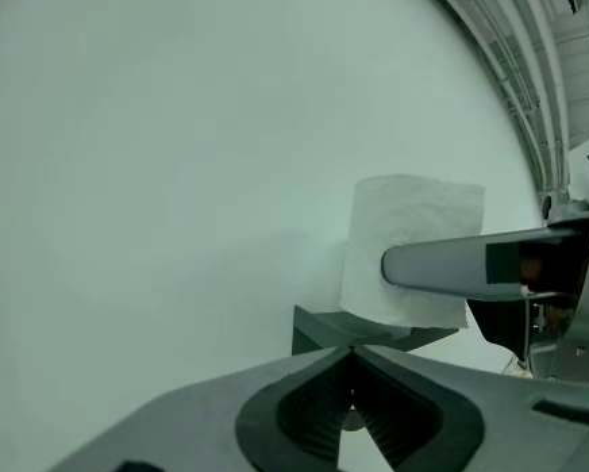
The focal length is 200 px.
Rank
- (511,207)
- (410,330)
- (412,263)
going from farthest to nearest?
(511,207) > (410,330) > (412,263)

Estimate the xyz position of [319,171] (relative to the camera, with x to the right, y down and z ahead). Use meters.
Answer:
(0.026, -0.072, 0.220)

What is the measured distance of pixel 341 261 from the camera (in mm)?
222

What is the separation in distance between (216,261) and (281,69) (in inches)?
8.70

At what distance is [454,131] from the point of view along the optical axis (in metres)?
0.379

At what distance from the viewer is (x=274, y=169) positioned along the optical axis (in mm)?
201

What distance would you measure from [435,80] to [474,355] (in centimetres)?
75.0

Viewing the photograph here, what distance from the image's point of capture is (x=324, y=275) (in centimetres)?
21.3

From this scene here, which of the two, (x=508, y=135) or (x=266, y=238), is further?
(x=508, y=135)

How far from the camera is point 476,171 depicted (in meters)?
0.422

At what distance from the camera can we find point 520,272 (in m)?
0.054

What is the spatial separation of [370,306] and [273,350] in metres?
0.116

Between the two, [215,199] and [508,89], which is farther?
[508,89]

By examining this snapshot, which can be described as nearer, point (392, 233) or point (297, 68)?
point (392, 233)

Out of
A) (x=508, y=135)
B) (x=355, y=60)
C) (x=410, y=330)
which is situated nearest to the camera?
(x=410, y=330)

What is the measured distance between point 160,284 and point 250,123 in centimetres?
16.4

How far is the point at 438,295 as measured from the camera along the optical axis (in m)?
0.105

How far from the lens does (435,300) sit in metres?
0.105

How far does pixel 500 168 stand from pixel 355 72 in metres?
0.835

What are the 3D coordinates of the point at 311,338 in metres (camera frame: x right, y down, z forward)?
(0.011, 0.086, 0.159)

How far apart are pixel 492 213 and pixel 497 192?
0.487 feet

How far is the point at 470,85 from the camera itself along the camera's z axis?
52.3 cm

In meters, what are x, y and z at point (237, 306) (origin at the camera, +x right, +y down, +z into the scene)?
(-0.052, 0.061, 0.178)
